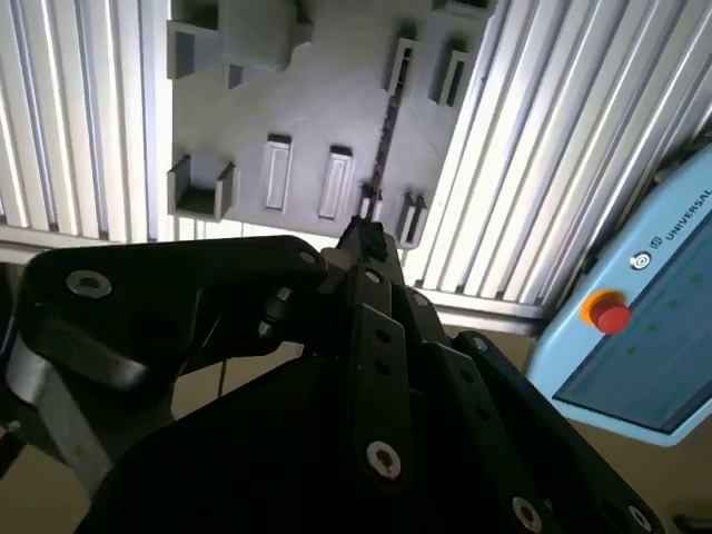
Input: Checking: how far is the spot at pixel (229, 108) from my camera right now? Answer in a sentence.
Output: I'd say 31.8 cm.
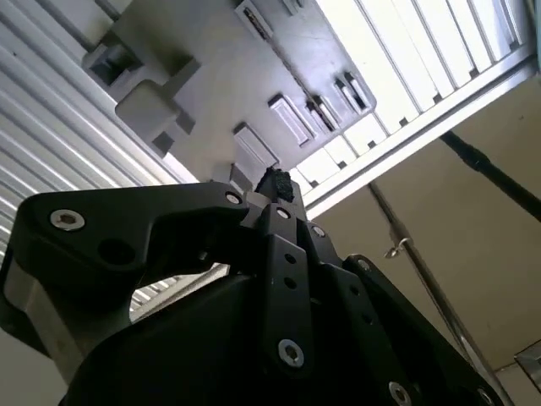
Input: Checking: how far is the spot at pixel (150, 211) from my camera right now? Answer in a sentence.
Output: I'd say 8.4 cm.
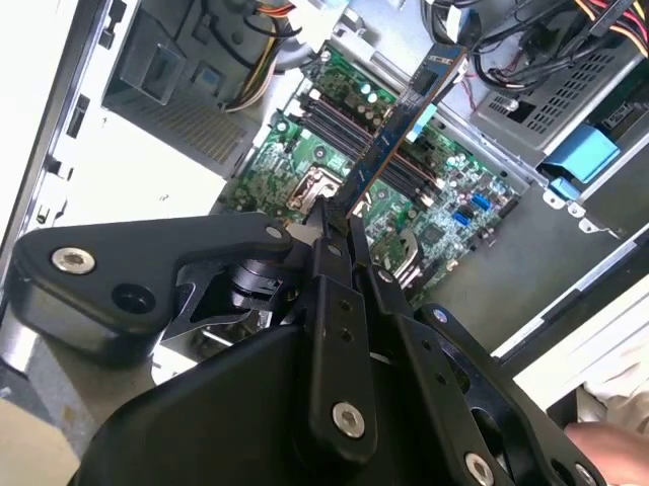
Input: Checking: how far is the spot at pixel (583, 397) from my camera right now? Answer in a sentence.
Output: I'd say 91.2 cm.
